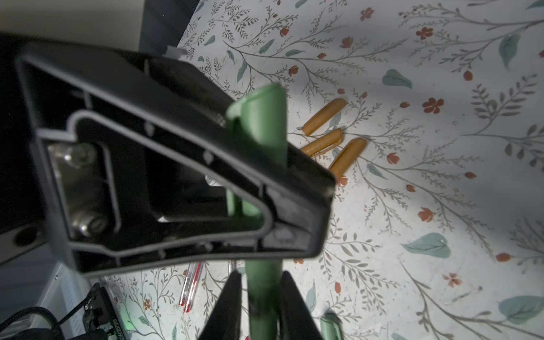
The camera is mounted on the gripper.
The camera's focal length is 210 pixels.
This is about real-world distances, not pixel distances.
<question>What is the distance between the point at (309, 42) and the point at (438, 178), measured point to point?</question>
<answer>229 mm</answer>
<question>From this vantage point, how far off is the point at (315, 64)?</question>
<answer>288 mm</answer>
<question>Which is more close to camera, the point at (326, 93) or the point at (438, 178)?</question>
<answer>The point at (438, 178)</answer>
<question>How far off is the point at (309, 42) from whoever took this picture?</question>
<answer>301 mm</answer>
<question>Assess if the point at (407, 271) is at a larger distance from the camera than the point at (400, 75). True or false?</question>
<answer>False</answer>
<question>How far is the point at (326, 93) from the point at (407, 271)?</question>
<answer>199 mm</answer>
